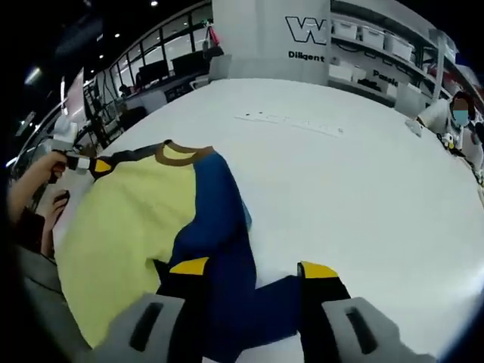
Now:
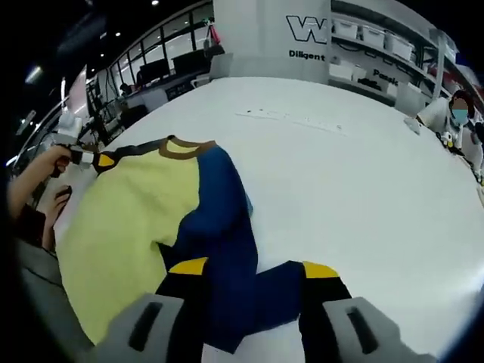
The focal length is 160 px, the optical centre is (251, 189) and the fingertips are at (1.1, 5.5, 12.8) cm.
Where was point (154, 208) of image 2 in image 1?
[150, 218]
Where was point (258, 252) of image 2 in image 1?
[256, 268]
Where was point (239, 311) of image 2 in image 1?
[237, 327]
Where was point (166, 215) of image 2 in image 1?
[162, 229]
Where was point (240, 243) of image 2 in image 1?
[237, 256]
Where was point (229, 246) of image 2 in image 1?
[226, 262]
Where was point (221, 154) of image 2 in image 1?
[218, 160]
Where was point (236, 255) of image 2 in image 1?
[233, 271]
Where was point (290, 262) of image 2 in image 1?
[289, 277]
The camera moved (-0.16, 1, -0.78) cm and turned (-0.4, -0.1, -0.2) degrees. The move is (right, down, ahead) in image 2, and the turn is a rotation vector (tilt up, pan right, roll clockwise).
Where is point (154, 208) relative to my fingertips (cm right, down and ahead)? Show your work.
In image 1: (150, 218)
Lens distortion: too large to triangulate
Depth ≈ 19.0 cm
Right of the camera ≈ -13.3 cm
Down from the camera ≈ 2.6 cm
From the fingertips = (right, down, depth) − fingertips = (-13.3, 2.6, 19.0) − (1.1, 5.5, 12.8) = (-14.4, -2.9, 6.2) cm
Is that point where the fingertips would close? no
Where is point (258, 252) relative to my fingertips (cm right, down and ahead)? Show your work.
In image 1: (256, 268)
Lens distortion: too large to triangulate
Depth ≈ 15.3 cm
Right of the camera ≈ 0.7 cm
Down from the camera ≈ 6.5 cm
From the fingertips = (right, down, depth) − fingertips = (0.7, 6.5, 15.3) − (1.1, 5.5, 12.8) = (-0.4, 1.0, 2.5) cm
Is that point where the fingertips would close? no
